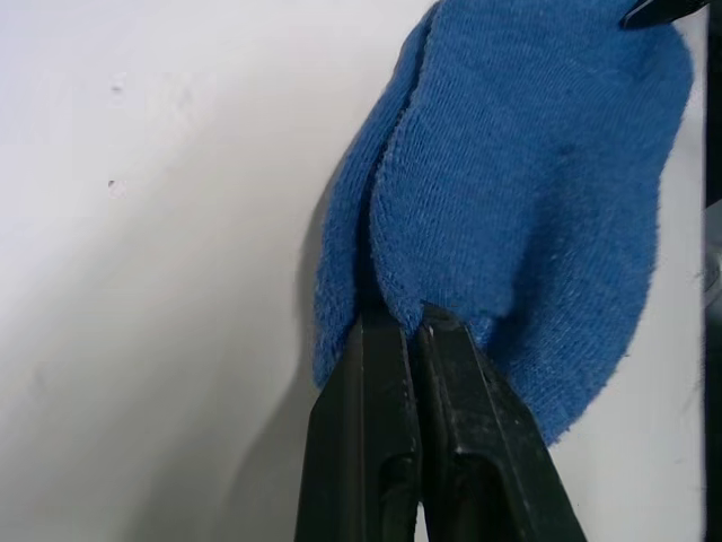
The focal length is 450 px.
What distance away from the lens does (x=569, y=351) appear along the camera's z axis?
94 mm

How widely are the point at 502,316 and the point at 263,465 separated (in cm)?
6.1

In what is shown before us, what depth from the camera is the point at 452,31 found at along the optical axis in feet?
0.419

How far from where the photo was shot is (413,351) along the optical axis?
0.077 m

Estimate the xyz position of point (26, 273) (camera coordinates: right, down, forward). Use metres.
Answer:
(-0.076, 0.001, 0.099)

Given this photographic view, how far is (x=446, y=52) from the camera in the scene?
12.3cm

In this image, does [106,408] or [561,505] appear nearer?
[561,505]

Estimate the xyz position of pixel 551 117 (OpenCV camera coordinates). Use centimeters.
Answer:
(5.6, -4.5, 13.1)

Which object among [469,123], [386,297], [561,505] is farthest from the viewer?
[469,123]

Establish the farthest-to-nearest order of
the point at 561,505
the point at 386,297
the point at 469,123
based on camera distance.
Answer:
the point at 469,123 → the point at 386,297 → the point at 561,505

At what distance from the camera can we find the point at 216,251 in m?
0.111

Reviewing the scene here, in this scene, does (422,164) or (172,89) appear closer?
(422,164)

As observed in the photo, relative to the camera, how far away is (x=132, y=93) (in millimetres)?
127

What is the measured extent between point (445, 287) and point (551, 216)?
0.039 m

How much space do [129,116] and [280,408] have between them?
9.1 cm

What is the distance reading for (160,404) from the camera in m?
0.094

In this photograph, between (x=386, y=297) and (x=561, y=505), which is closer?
(x=561, y=505)

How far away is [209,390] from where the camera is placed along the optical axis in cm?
9.7

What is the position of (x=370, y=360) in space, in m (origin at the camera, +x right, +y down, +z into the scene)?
(0.002, 0.014, 0.070)

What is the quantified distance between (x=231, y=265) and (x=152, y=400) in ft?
0.115

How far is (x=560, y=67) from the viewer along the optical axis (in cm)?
13.8

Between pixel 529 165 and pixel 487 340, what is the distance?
53 millimetres

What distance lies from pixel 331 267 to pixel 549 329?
0.049 metres
